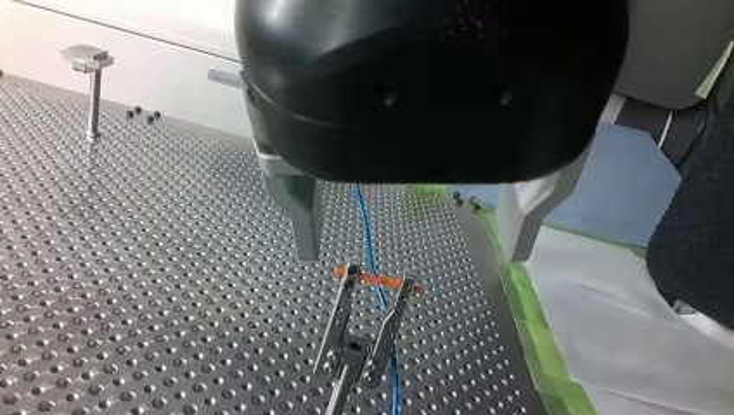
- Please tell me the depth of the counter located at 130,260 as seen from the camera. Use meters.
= 0.471
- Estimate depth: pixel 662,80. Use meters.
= 1.222
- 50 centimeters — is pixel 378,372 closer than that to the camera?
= Yes
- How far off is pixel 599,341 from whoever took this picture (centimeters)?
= 58.5
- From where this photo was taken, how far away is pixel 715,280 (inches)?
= 29.9
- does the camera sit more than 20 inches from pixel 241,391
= No
